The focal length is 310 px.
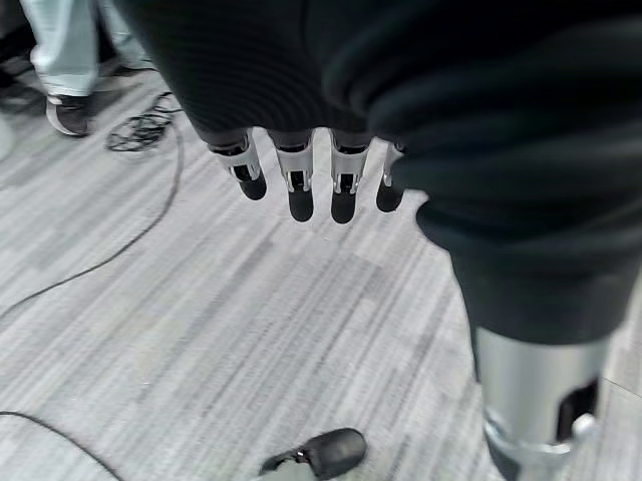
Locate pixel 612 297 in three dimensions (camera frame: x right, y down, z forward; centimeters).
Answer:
(7.3, 1.0, 7.9)

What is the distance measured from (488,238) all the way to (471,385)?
575 mm

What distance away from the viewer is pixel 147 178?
32.21 inches

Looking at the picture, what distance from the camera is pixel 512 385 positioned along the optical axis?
107 mm

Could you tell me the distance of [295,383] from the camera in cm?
55.6

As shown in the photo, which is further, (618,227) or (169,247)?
(169,247)

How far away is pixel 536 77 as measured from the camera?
4.3cm

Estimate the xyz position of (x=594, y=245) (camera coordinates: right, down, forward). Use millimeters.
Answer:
(57, -3, 67)

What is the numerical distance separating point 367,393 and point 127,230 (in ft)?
2.137

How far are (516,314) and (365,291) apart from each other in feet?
1.825

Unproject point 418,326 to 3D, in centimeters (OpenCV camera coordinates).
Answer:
(17.4, 13.0, 60.1)

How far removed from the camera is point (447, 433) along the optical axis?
51.2cm

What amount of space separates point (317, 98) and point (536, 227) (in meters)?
0.056

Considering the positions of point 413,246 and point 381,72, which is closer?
point 381,72

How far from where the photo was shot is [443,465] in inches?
19.33

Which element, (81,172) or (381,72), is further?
(81,172)

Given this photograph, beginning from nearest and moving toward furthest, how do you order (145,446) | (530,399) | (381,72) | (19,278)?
1. (381,72)
2. (530,399)
3. (145,446)
4. (19,278)

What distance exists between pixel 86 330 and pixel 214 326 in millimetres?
249

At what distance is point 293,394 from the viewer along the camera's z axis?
546 mm

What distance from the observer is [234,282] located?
660 mm

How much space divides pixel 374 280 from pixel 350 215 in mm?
494

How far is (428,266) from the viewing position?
2.189 feet

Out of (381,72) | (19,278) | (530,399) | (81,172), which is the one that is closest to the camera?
(381,72)
